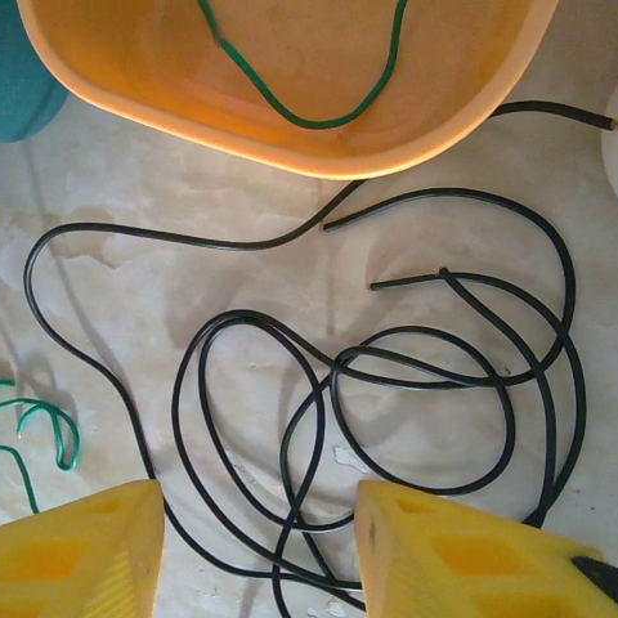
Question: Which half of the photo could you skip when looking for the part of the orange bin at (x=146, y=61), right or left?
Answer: Right

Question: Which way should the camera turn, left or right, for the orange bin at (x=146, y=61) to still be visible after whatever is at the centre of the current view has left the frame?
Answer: Left

